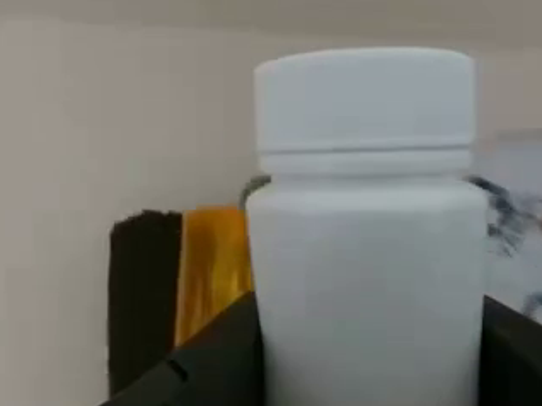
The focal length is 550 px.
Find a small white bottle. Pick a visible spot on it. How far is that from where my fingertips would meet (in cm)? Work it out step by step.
Where the fingertips would meet: pixel (361, 311), depth ≈ 10.9 cm
Small white bottle: pixel (367, 214), depth ≈ 7.9 cm
Forward = object depth − fingertip depth = 7.9 − 10.9 = -3.0 cm
Right of the fingertips ≈ -0.2 cm
Down from the fingertips ≈ -1.9 cm
Straight-line distance = √(forward² + right² + down²) = √((-3.0)² + (-0.2)² + (-1.9)²) = 3.6 cm
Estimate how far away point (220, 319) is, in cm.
8.9
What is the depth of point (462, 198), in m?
0.082
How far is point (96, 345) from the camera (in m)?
0.231
